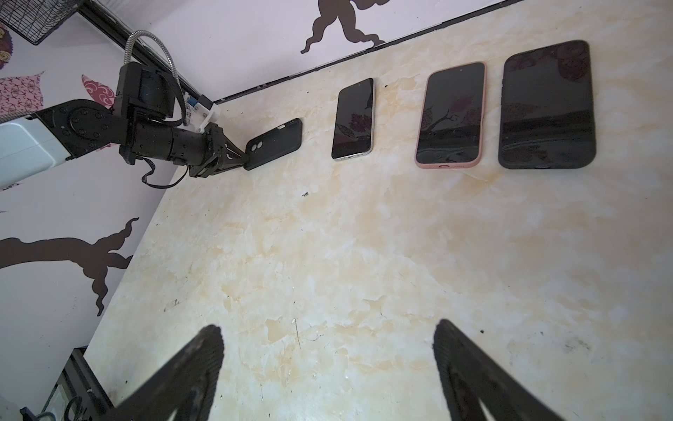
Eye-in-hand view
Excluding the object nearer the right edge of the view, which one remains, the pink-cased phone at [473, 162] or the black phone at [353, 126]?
the black phone

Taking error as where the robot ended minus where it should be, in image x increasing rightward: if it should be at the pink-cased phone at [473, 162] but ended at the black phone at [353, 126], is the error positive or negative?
negative

